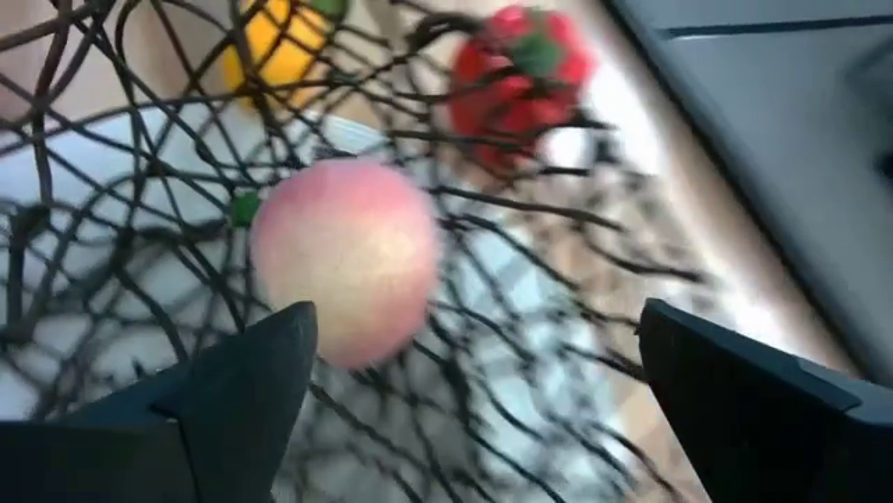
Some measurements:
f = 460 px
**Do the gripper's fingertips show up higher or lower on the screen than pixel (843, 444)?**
higher

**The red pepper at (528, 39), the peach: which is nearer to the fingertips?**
the peach

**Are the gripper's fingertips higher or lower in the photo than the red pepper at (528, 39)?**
lower

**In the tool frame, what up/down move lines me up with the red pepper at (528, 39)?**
3.0 inches up

